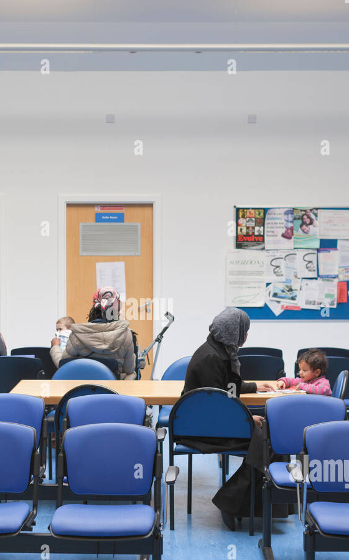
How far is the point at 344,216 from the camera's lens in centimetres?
786

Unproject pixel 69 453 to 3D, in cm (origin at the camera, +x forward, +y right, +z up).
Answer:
(308, -48, -79)

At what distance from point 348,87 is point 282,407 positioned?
5.30 m

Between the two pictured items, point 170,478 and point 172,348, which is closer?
point 170,478

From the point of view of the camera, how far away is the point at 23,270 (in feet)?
25.3

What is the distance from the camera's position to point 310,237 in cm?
784

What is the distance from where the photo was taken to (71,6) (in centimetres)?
704

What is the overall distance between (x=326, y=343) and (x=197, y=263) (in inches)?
67.8

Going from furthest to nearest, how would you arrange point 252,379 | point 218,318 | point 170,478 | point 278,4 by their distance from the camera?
point 278,4, point 252,379, point 218,318, point 170,478

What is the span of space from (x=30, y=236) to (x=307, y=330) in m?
3.29

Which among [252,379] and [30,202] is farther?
[30,202]

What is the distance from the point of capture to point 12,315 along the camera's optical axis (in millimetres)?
7692

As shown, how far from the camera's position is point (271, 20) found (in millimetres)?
7509

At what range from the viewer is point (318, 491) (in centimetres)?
314

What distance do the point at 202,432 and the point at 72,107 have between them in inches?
195

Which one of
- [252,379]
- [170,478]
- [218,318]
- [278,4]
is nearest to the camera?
[170,478]

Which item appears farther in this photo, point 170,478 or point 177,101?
point 177,101

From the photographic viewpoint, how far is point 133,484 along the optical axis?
10.1ft

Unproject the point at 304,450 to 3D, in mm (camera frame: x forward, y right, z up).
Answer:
(3104, 592, -774)

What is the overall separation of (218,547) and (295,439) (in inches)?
28.1

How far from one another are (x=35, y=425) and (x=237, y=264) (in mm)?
4433

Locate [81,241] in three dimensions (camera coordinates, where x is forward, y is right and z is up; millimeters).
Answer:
(7773, -1054, 436)

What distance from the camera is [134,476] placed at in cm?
307
